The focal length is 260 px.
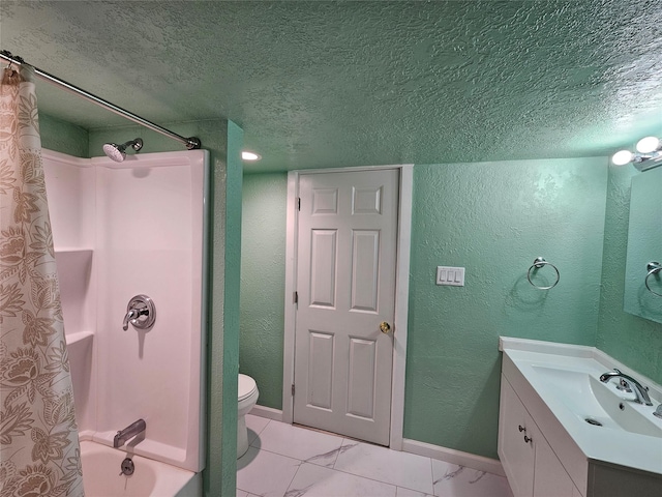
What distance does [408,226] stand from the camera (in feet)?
5.89

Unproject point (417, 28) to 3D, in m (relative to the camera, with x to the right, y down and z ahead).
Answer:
(0.21, -0.54, 0.64)

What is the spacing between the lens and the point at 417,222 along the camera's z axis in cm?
180

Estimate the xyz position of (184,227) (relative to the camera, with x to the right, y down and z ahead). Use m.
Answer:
(-0.65, -0.09, 1.16)

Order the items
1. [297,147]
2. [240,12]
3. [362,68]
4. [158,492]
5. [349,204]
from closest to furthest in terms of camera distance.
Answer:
[240,12] → [362,68] → [158,492] → [297,147] → [349,204]

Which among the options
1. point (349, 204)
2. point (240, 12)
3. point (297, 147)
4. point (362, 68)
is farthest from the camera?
point (349, 204)

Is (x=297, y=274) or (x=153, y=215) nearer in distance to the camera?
(x=153, y=215)

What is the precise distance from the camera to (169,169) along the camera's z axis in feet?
3.85

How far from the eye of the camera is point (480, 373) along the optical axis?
1722mm

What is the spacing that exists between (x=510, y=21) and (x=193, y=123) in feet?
3.85

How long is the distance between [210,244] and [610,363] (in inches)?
83.5

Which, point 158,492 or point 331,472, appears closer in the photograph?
point 158,492

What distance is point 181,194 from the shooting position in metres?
1.16

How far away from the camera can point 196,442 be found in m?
1.13

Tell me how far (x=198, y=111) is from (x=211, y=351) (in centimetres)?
103

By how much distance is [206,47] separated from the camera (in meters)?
0.72

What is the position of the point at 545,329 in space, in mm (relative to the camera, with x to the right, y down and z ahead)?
(1311, 496, 1602)

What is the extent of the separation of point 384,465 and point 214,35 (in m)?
2.34

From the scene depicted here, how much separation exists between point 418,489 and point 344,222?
1730mm

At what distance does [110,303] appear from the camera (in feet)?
4.19

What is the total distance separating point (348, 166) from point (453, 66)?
1149mm

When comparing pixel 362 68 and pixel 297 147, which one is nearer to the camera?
pixel 362 68

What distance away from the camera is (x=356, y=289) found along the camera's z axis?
1.94 metres
